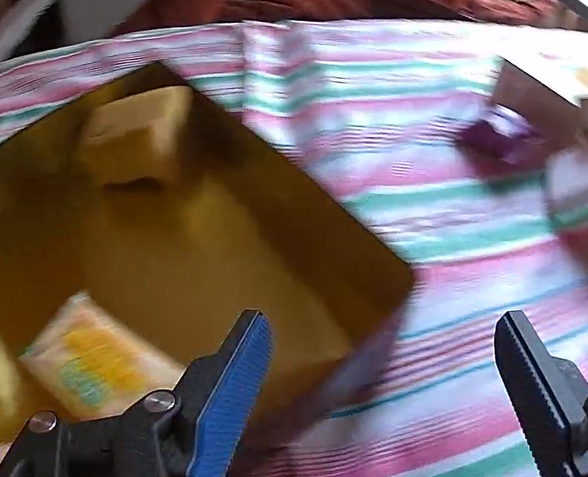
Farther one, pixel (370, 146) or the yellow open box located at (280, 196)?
Between the yellow open box located at (280, 196) and pixel (370, 146), the one that lies farther from the camera is pixel (370, 146).
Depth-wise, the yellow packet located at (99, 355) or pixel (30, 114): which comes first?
Comparing how far the yellow packet located at (99, 355) and pixel (30, 114) are from the camera, the nearer is the yellow packet located at (99, 355).
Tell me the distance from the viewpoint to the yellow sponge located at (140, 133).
From the look of it, the yellow sponge located at (140, 133) is 0.260 meters from the camera.
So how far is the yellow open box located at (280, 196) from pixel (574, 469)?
The real-world distance between the yellow open box located at (280, 196) and pixel (574, 469) is approximately 0.221 meters.
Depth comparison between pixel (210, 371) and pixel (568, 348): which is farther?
Comparing how far pixel (210, 371) and pixel (568, 348) are from the camera, the farther is pixel (568, 348).
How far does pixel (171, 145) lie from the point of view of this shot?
From where the picture was taken, pixel (171, 145) is about 0.275 meters away.
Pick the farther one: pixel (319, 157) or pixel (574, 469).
Comparing pixel (574, 469) and pixel (319, 157), the more distant object is pixel (319, 157).
